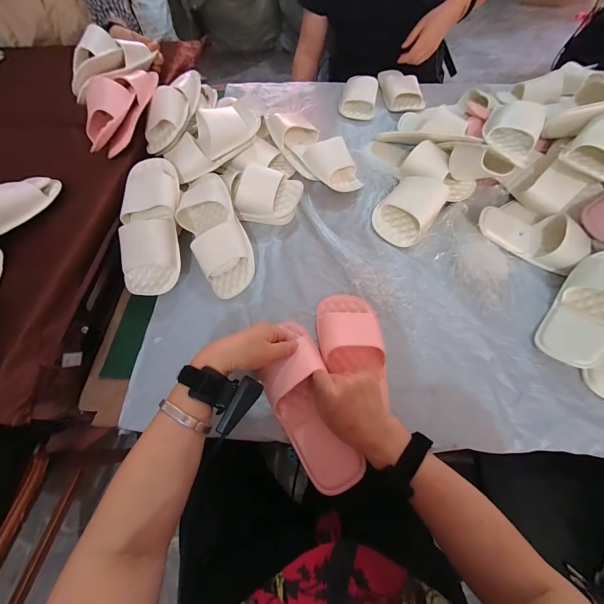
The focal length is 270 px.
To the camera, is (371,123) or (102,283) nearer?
(102,283)

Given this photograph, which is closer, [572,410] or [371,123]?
[572,410]

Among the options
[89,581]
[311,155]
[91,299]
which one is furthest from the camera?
[311,155]

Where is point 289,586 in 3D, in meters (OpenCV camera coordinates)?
(-0.011, 0.255, 0.247)

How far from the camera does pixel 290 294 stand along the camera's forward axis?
49.2cm

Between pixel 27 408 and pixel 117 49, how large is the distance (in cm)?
63.3

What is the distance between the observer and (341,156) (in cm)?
59.5

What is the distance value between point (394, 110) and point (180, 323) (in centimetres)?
76.5

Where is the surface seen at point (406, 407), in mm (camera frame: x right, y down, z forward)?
(154, 155, 406)

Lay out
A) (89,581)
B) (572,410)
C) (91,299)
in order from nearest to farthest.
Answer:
(89,581) → (572,410) → (91,299)

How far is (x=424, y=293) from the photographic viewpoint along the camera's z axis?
47.4 centimetres

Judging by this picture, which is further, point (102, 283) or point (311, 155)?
point (311, 155)

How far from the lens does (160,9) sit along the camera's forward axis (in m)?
1.878

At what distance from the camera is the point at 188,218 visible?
54.2 cm

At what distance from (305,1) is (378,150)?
2.083ft

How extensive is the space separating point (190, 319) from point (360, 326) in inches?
11.27

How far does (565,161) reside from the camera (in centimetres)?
48.8

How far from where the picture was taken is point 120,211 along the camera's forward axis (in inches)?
19.36

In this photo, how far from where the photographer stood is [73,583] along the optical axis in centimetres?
20.9

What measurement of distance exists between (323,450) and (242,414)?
12.0 cm

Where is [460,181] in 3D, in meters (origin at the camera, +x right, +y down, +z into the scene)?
(0.329, -0.250, 0.571)

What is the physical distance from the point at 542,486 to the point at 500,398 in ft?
1.082

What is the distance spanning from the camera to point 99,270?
0.474 meters
